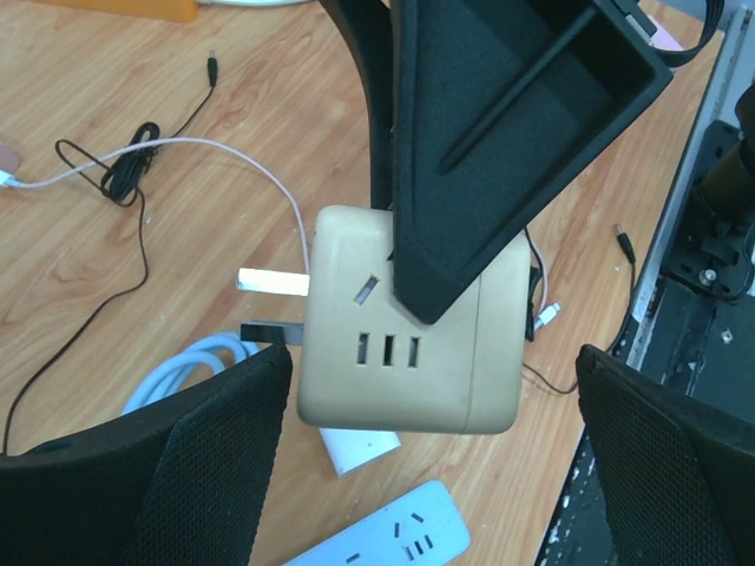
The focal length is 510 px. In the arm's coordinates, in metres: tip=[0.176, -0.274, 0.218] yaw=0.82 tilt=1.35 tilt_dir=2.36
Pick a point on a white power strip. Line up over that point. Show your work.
White power strip: at (414, 533)
Going straight down, the gripper lands at: (430, 351)
Gap right in the picture ≈ 0.016 m, after correcting for the viewing angle (in raw pixels, the point is left of the landing spot)
Gap up in the picture ≈ -0.045 m
Picture right, in the arm's axes = (cos(yaw), sin(yaw)) = (cos(0.82), sin(0.82)) = (0.682, 0.731)
Picture up, in the arm's axes = (-sin(yaw), cos(yaw)) = (-0.731, 0.682)
Move = gap right × picture right + gap up × picture up = 0.016 × (0.682, 0.731) + (-0.045) × (-0.731, 0.682) = (0.044, -0.019) m
Target = tip + move = (0.176, -0.274) + (0.044, -0.019) = (0.220, -0.293) m
Length of the move = √(0.044² + (-0.019)²) = 0.048 m
Lined up before moving (within 0.02 m)? 0.048 ≥ 0.02, so no
